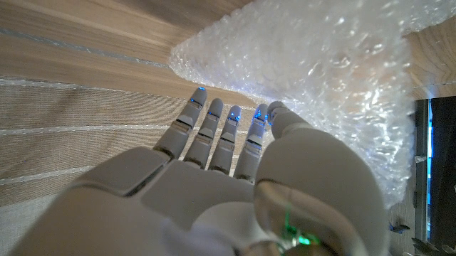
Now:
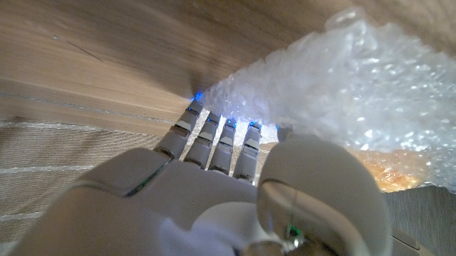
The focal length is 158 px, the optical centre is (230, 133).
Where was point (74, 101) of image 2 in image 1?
[47, 30]
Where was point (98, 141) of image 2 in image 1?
[76, 100]
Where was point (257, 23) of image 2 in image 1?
out of view
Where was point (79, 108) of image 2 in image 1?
[53, 46]
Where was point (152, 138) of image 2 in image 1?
[137, 95]
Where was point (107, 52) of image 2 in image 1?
out of view
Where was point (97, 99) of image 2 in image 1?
[78, 24]
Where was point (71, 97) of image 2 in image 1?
[44, 23]
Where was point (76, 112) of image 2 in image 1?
[48, 54]
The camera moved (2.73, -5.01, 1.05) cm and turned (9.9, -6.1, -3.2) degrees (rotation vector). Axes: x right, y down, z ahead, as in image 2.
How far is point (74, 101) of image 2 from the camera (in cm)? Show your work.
Same point in image 1: (47, 30)
Lens distortion: small, but non-square pixels can throw off triangulation
Depth ≈ 23.0 cm
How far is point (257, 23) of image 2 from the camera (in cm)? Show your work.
Same point in image 1: out of view, so can't triangulate
Depth ≈ 7.4 cm
